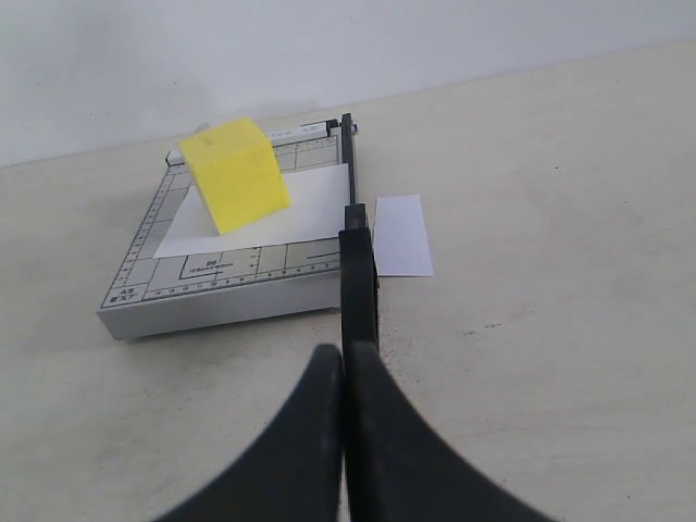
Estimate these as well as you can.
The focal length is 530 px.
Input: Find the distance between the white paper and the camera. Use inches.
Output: About 16.6 inches.
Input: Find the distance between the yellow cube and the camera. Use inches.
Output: About 15.6 inches.
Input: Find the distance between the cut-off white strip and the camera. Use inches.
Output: About 17.0 inches.
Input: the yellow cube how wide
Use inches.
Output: Looks like 2.4 inches.
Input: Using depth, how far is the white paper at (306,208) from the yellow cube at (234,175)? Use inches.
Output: Somewhere around 2.4 inches.
